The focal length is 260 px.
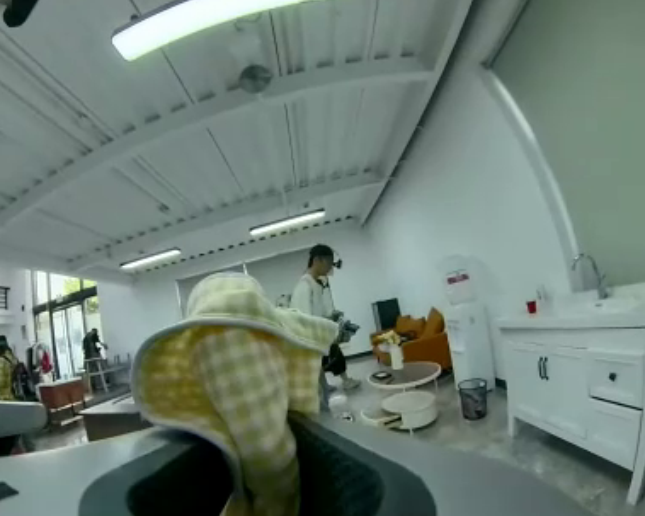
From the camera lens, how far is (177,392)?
76 mm

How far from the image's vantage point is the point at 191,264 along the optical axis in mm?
4865

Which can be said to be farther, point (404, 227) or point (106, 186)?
point (404, 227)

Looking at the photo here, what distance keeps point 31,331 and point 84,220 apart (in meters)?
5.451

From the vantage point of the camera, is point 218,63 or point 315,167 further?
point 315,167

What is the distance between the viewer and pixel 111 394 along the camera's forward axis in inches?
131.67

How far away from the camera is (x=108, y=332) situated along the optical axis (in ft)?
14.433

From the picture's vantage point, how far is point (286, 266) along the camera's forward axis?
5.392 metres

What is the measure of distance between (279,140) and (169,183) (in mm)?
1369

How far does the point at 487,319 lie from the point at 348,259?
10.604 feet

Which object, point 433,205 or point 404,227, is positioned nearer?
point 433,205

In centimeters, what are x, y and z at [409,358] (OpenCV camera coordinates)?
(102.0, 111.0, 280.4)

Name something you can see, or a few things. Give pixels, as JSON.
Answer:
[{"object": "cloth", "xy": [228, 368]}]

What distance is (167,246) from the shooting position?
407.1 centimetres

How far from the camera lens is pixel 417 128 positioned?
281.0cm

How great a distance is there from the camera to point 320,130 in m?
2.687

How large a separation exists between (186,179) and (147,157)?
591 millimetres

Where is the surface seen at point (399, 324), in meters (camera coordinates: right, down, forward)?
(1.259, 1.043, 4.100)
